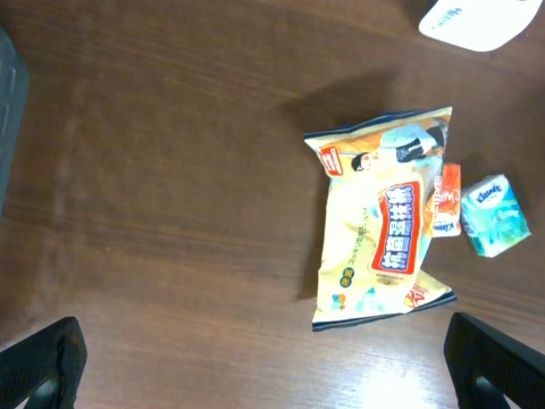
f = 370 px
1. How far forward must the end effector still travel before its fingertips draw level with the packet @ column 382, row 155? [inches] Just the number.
9.7
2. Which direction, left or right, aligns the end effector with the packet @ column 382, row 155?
right
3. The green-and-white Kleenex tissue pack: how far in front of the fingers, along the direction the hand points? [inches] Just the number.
10.5
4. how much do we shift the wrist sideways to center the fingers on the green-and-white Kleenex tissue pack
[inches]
right 9.1
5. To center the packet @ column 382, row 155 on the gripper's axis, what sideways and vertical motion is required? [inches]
right 4.0; down 1.3
